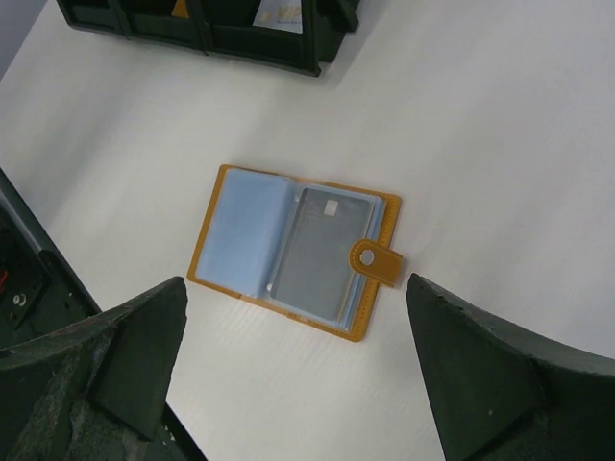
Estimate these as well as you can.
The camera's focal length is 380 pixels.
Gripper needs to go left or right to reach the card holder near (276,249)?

Left

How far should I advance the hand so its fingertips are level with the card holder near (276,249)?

Roughly 0.093 m

